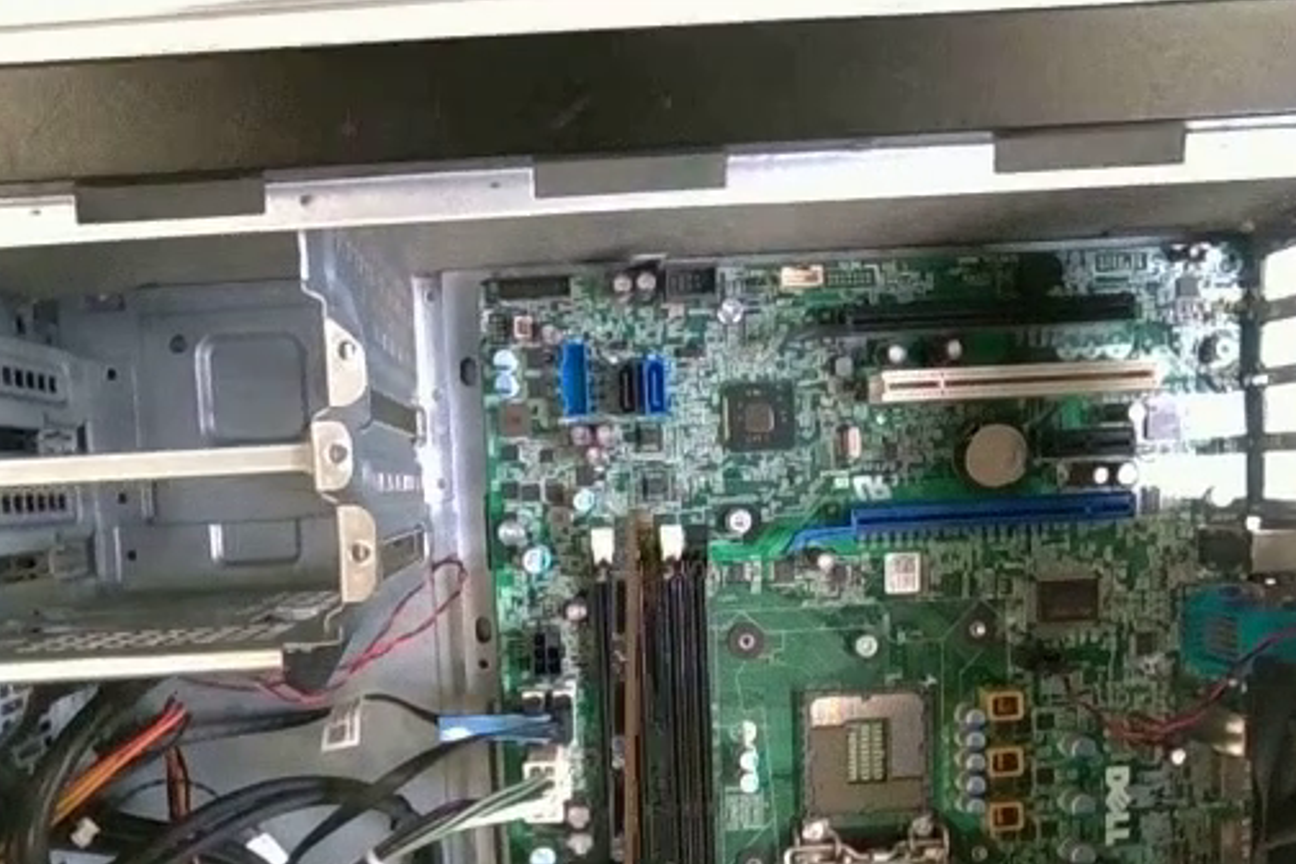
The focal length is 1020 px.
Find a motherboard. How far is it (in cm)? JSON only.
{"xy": [847, 546], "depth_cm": 32.7}
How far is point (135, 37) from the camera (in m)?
0.16
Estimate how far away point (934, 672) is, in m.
0.33
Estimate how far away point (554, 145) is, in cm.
16.3
